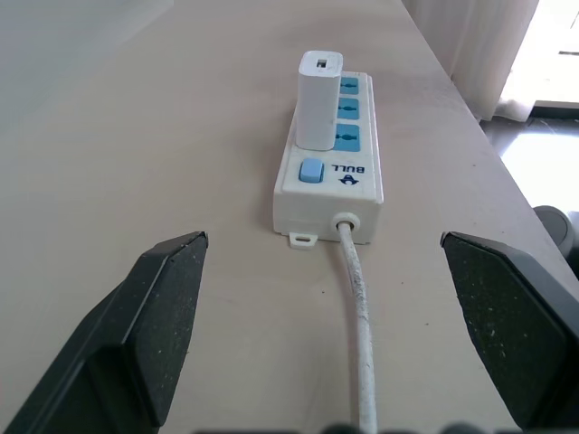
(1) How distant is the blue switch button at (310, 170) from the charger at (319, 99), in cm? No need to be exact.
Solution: Best guess: 4 centimetres.
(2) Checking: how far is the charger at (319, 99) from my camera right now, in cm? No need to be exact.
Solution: Maybe 18 centimetres.
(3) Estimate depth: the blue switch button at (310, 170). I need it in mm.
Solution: The blue switch button at (310, 170) sits about 188 millimetres away.
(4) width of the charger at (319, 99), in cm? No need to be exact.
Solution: It measures about 2 centimetres.
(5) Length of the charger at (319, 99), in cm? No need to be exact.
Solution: Approximately 5 centimetres.
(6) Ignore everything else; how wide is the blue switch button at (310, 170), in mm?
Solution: Close to 12 millimetres.
